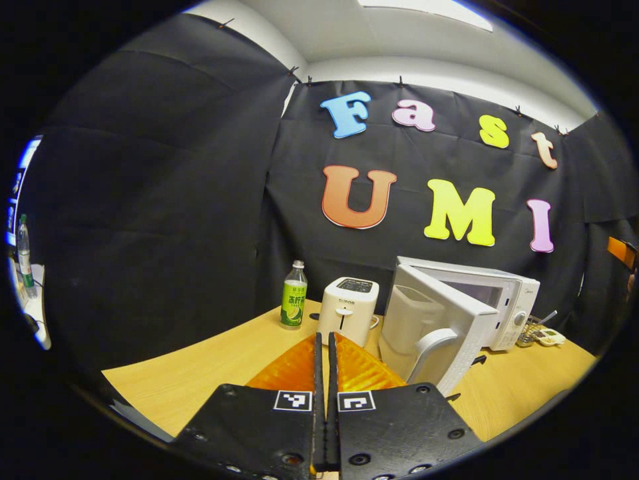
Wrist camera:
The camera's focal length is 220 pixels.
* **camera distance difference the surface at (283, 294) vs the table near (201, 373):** 26.6cm
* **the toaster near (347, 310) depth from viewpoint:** 42.3cm
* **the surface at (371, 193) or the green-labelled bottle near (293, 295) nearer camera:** the green-labelled bottle near (293, 295)
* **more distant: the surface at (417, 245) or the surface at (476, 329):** the surface at (417, 245)
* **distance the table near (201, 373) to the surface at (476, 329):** 39.5cm
